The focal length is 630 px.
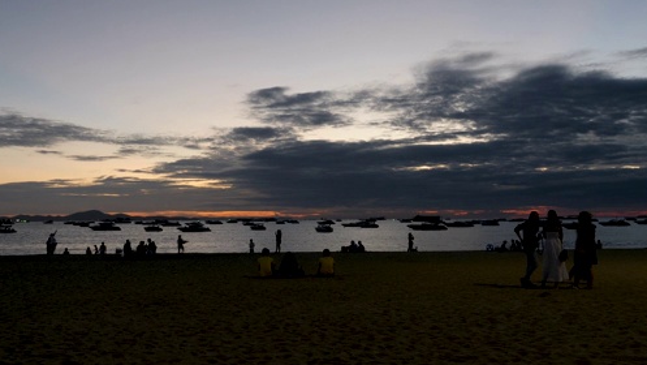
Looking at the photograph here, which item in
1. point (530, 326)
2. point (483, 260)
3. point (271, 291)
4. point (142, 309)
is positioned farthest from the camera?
point (483, 260)

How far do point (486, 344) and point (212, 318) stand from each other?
655 cm

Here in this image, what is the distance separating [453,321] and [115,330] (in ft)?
23.5

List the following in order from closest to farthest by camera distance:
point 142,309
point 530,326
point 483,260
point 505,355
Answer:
point 505,355, point 530,326, point 142,309, point 483,260

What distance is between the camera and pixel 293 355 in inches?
412

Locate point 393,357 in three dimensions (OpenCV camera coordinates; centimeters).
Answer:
(112, 280, 1015)

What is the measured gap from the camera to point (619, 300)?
55.9 feet

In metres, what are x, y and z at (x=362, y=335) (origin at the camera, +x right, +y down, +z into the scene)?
(0.76, 2.96, 12.29)

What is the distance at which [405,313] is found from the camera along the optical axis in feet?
49.9

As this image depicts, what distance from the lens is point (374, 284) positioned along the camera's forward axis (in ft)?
74.8

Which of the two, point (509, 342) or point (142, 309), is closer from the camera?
point (509, 342)

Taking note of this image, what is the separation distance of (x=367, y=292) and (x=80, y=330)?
372 inches

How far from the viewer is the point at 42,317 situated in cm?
1526

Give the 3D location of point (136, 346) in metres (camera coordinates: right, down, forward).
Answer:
(-3.36, 2.93, 11.46)

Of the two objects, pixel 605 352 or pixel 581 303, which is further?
pixel 581 303

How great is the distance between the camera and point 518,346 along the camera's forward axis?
10.9 metres

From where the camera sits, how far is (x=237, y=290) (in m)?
21.1

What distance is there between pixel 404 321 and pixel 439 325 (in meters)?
0.96

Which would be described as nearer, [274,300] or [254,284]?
[274,300]

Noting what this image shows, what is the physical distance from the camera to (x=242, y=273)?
1123 inches

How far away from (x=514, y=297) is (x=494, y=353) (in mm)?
8052

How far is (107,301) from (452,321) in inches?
395

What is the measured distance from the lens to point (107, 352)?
10862mm
